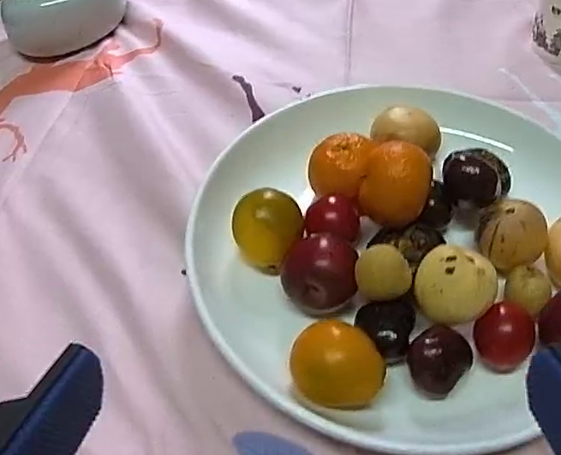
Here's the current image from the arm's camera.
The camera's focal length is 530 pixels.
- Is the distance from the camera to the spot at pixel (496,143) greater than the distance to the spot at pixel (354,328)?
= Yes.
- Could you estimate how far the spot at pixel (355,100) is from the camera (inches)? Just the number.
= 14.0
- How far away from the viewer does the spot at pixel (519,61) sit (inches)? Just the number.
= 17.1
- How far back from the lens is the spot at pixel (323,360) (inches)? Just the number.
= 8.5
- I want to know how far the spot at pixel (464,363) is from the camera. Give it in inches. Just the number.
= 9.0
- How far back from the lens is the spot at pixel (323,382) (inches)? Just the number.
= 8.5
